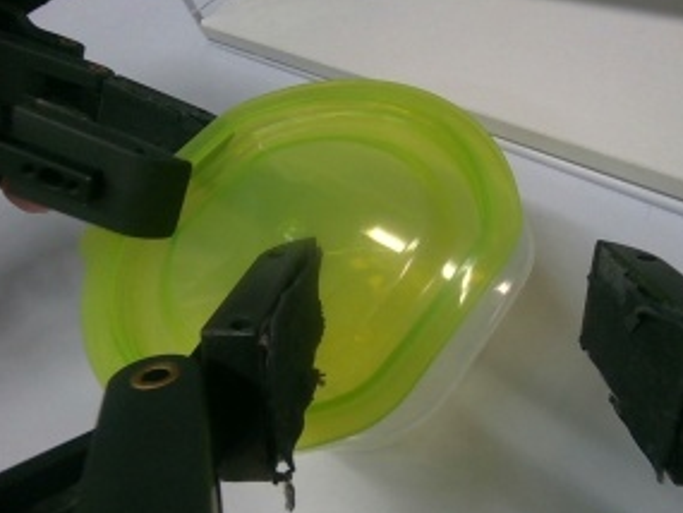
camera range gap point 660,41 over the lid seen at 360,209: 0.060 m
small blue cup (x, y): not in this picture
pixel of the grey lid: no grey lid visible
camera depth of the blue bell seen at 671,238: not in this picture
